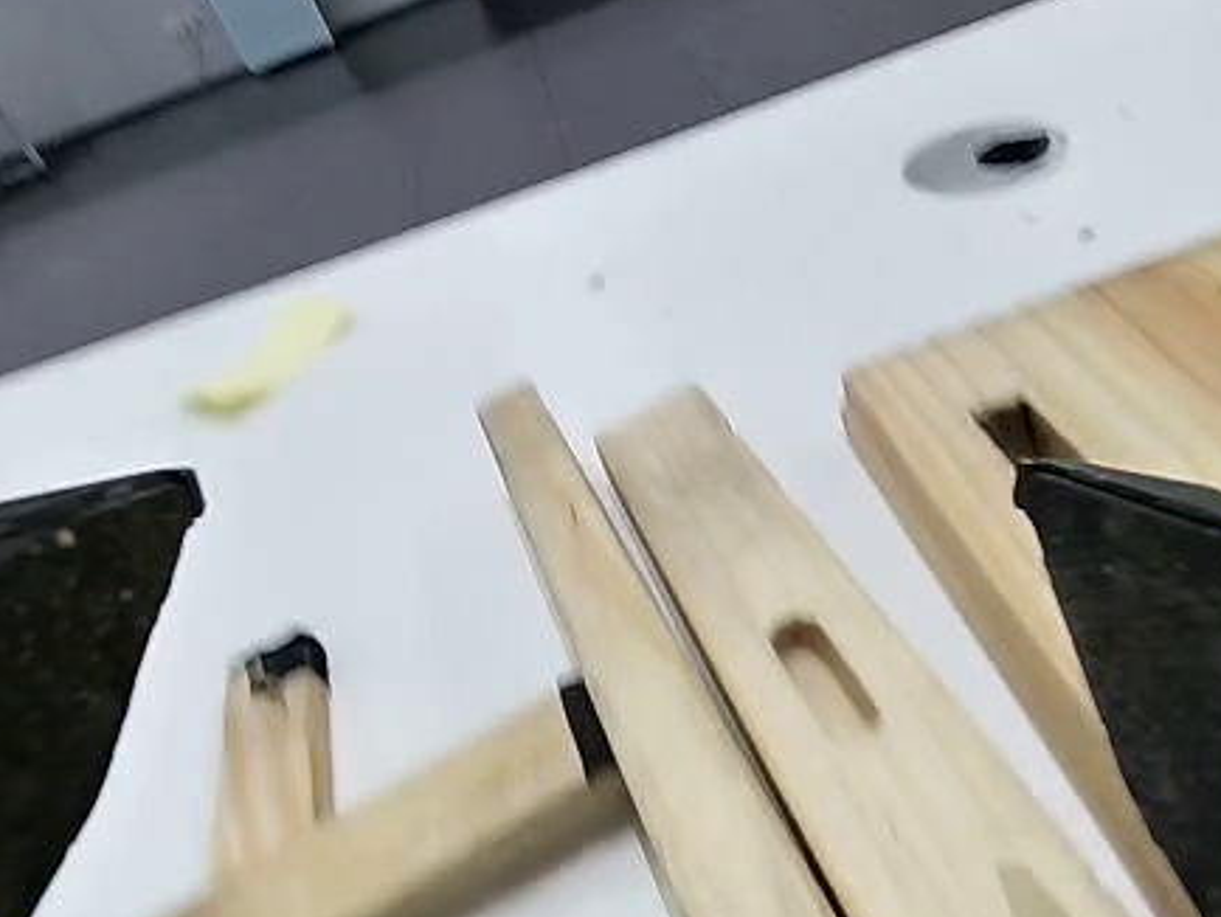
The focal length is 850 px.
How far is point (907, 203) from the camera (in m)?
0.37
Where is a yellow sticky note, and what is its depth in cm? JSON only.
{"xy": [313, 324], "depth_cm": 45.9}
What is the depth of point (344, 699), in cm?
24.6
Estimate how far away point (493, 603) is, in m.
0.26
